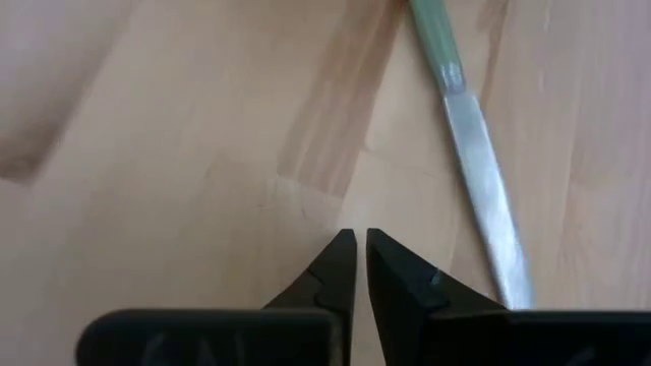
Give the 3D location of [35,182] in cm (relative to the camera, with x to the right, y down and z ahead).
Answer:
(-8.7, 0.0, 9.7)

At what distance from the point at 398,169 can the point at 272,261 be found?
0.06 metres

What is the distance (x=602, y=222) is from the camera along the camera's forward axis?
14.0cm

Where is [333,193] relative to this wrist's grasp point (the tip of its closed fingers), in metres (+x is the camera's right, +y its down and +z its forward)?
(-0.008, -0.015, 0.008)

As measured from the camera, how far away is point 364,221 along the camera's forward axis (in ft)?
0.38

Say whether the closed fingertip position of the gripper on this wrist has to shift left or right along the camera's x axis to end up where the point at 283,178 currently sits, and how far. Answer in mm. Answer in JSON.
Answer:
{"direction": "left", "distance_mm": 26}

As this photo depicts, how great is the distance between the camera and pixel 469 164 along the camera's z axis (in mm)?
130

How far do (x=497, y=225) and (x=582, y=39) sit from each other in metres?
0.11

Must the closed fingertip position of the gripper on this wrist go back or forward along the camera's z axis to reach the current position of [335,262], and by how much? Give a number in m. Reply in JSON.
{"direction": "back", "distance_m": 0.031}

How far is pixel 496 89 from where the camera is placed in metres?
0.14

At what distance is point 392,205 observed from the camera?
121 millimetres

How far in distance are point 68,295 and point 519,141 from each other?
170 mm

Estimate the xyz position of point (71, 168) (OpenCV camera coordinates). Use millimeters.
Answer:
(-79, -5, 100)

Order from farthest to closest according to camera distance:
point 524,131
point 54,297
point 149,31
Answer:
point 524,131, point 149,31, point 54,297

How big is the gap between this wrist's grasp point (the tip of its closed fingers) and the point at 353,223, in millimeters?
8

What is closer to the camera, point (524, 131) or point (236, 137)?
point (236, 137)

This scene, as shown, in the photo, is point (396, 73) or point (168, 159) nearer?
point (168, 159)

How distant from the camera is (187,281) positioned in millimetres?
101

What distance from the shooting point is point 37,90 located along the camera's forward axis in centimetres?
10.3

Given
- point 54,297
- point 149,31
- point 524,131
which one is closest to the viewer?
point 54,297

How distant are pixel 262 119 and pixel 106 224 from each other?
0.194 ft

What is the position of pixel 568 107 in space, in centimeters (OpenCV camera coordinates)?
(11.0, -3.5, 14.9)

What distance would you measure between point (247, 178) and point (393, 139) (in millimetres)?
56

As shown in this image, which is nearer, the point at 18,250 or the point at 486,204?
the point at 18,250

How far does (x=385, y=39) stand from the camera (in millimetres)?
135

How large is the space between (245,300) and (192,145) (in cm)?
5.3

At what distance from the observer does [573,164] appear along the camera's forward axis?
0.14 m
